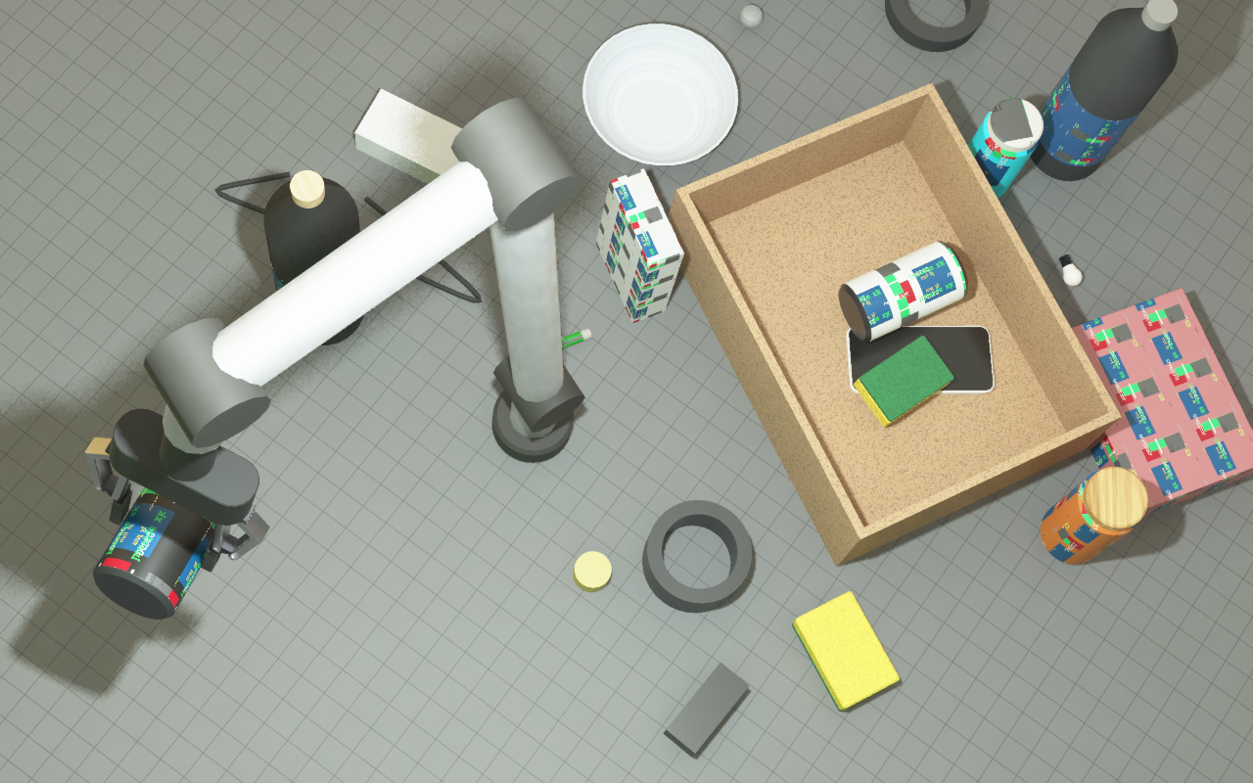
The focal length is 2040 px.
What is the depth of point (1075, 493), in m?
2.01
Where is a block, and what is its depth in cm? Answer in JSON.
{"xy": [407, 137], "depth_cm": 214.1}
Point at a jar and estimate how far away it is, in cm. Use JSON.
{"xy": [1093, 515], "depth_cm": 197.0}
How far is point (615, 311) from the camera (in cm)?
214.7
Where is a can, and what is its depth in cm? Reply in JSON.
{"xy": [154, 556], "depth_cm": 164.9}
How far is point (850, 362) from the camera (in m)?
2.14
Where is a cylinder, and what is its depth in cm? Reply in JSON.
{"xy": [591, 572], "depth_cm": 203.6}
